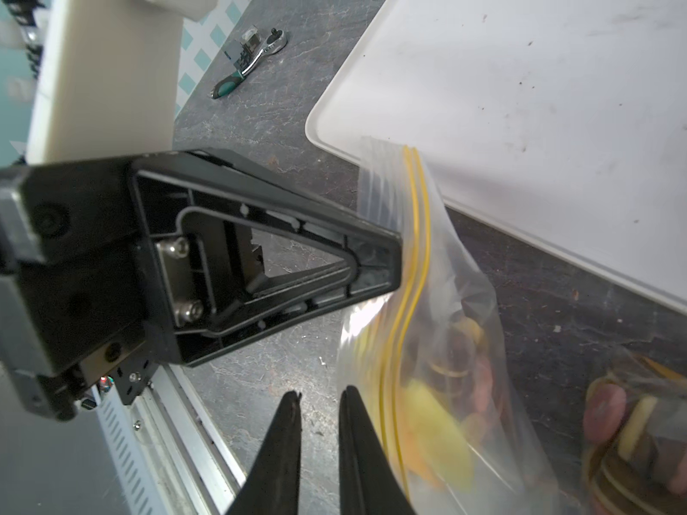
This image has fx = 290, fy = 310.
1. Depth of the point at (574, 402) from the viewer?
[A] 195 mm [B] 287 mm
A
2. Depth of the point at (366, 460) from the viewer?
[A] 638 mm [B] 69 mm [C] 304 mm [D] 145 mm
B
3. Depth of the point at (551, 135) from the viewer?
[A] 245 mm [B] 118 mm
A
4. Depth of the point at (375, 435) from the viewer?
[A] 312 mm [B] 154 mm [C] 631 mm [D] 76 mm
D
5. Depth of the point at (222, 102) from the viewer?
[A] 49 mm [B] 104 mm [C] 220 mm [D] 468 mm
D
